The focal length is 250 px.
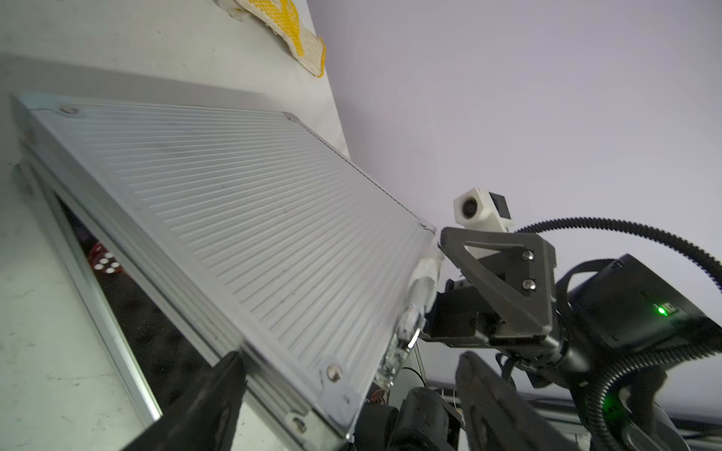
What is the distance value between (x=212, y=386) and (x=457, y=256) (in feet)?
0.50

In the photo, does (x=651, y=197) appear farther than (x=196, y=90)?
Yes

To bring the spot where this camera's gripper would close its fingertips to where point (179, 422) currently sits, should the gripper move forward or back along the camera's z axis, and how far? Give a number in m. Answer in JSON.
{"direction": "back", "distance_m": 0.031}

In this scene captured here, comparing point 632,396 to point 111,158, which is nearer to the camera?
point 111,158

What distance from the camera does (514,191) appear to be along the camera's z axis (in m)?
0.49

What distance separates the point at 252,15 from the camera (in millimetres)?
335

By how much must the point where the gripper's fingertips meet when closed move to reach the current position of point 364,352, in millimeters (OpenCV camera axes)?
(3, 4, 18)

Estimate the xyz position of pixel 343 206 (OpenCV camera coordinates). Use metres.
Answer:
(-0.010, -0.011, 0.191)

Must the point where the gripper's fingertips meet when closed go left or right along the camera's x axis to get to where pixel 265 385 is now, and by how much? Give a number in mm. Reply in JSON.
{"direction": "left", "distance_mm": 34}

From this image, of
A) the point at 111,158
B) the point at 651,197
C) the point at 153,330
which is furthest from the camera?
the point at 651,197

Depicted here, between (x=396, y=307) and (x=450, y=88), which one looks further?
(x=450, y=88)

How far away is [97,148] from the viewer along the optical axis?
121mm

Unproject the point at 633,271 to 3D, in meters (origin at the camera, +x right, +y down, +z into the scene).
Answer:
(0.221, 0.037, 0.201)

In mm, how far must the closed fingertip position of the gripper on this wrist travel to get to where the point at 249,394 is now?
44

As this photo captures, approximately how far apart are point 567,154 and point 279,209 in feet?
1.71

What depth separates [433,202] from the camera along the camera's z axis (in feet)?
1.83

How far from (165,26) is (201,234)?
0.24 m

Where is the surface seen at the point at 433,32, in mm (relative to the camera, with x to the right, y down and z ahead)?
(145, -335, 479)

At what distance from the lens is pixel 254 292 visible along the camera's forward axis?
108 mm

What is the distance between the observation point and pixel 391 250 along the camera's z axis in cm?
18.1

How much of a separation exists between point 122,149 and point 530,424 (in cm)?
19.0

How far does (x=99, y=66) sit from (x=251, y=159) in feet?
0.45

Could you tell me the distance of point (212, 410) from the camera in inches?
2.96

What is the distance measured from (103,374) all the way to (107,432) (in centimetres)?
3.5

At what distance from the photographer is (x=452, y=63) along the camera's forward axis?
1.569 feet

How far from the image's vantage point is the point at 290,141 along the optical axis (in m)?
0.24

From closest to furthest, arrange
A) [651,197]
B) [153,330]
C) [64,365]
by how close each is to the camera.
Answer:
[64,365] < [153,330] < [651,197]
